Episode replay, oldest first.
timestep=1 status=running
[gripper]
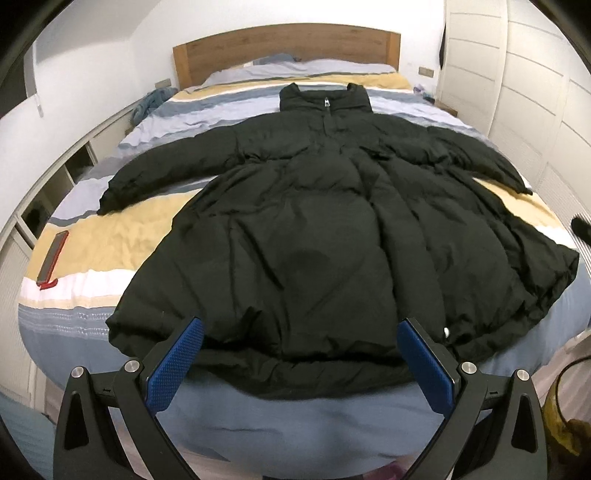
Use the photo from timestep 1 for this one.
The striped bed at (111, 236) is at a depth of 0.306 metres.
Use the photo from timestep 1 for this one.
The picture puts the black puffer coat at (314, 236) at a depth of 0.185 metres.
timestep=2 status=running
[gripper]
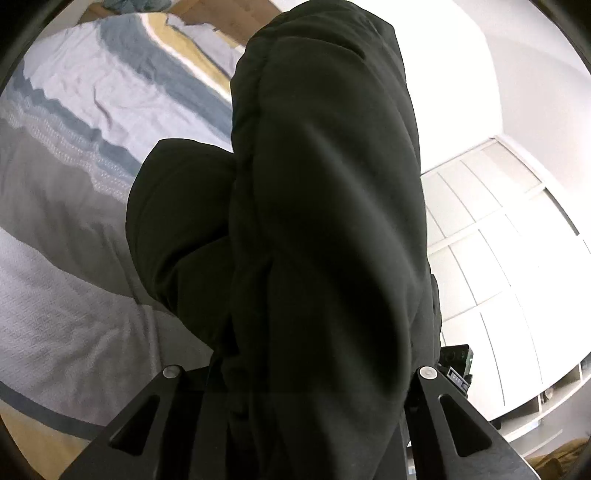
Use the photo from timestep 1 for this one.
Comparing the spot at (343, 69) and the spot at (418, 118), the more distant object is the spot at (343, 69).
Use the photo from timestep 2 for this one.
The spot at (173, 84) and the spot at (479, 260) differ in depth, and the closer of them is the spot at (173, 84).
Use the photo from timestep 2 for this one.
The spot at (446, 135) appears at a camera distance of 1.473 metres.
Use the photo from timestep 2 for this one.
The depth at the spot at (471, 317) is 1.106 metres.
